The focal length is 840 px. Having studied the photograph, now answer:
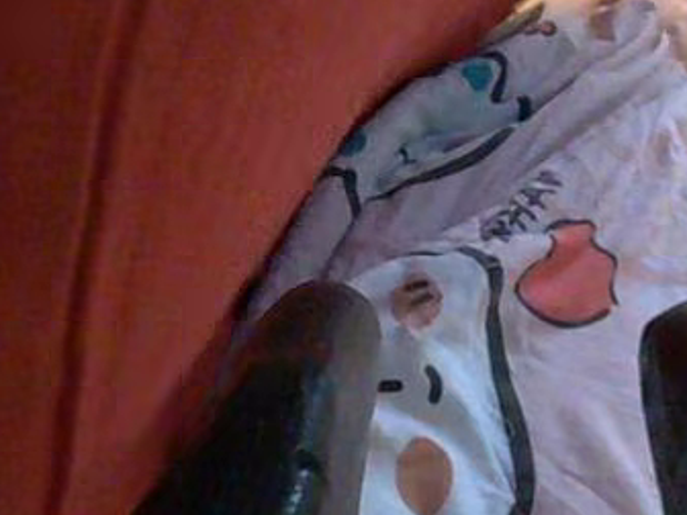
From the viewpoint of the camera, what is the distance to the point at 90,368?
180 millimetres

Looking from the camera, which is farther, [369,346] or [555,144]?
[555,144]

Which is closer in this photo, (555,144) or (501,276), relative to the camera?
(501,276)

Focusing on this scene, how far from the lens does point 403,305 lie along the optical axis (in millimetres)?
375

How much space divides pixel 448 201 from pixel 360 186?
0.06 metres

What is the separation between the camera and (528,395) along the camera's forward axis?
0.36 metres

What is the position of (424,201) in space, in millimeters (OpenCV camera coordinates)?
(51, -34, 515)

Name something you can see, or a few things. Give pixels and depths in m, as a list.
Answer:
- blanket (608, 473): 0.321 m

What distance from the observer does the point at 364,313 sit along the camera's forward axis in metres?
0.11

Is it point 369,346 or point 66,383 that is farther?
point 66,383

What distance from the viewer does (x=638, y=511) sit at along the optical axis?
0.987 feet

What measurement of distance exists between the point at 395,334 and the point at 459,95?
0.921 ft

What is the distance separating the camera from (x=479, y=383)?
35.8 cm

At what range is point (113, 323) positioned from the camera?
7.11 inches

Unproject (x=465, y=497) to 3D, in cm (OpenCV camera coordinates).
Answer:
(4.8, 9.4, 31.6)

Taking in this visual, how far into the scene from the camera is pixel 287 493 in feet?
0.20

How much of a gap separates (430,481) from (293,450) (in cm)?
26.6
